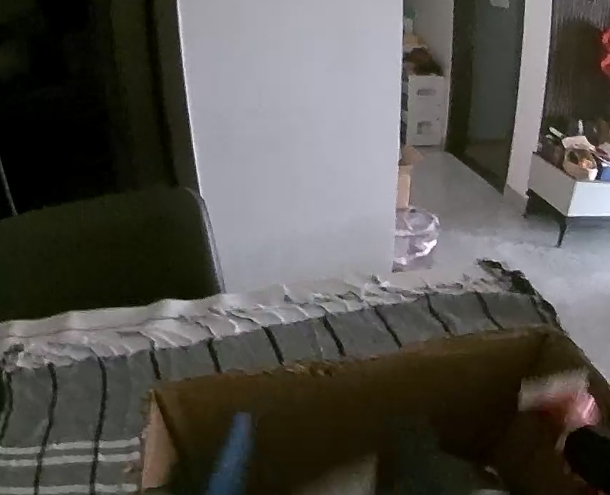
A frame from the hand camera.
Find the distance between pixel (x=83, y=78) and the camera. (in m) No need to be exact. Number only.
1.2
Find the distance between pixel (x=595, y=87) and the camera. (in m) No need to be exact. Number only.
2.0
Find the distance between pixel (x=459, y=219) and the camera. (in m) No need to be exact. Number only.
2.3
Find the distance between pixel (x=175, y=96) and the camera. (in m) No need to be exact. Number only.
1.1
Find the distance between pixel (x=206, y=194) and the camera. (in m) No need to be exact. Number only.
1.3
